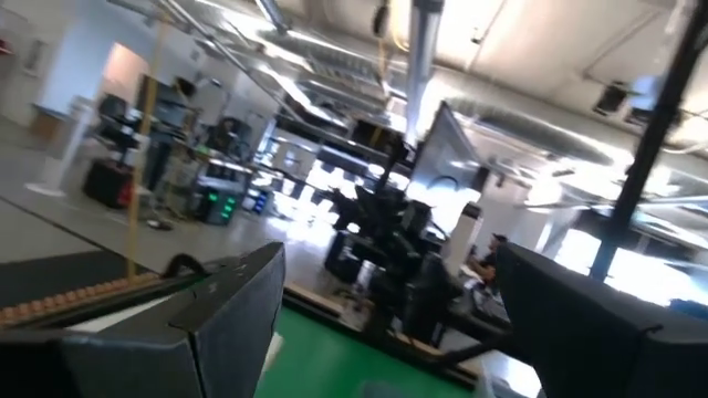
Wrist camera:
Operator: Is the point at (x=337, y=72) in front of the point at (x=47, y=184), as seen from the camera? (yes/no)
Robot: no
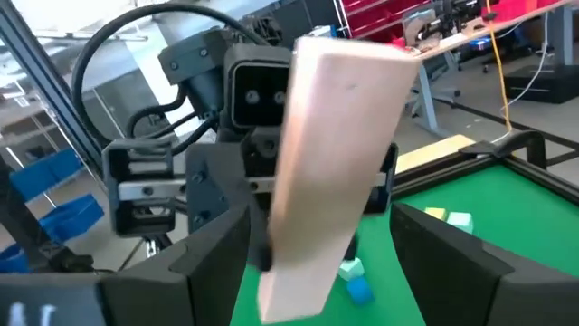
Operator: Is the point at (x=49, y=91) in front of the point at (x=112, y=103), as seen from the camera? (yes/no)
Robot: yes
